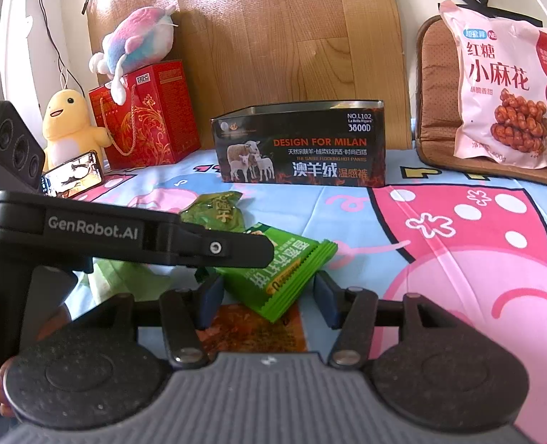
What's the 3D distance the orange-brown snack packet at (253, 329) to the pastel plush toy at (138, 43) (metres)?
Roughly 0.476 metres.
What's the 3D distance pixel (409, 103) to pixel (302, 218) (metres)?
Roughly 0.320 metres.
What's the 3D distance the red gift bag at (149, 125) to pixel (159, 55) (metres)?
Roughly 0.140 metres.
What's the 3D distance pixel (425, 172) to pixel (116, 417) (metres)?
Roughly 0.347 metres.
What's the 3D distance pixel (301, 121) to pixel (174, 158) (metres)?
Roughly 0.302 metres.
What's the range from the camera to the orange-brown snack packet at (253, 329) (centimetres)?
Roughly 13.6 centimetres.
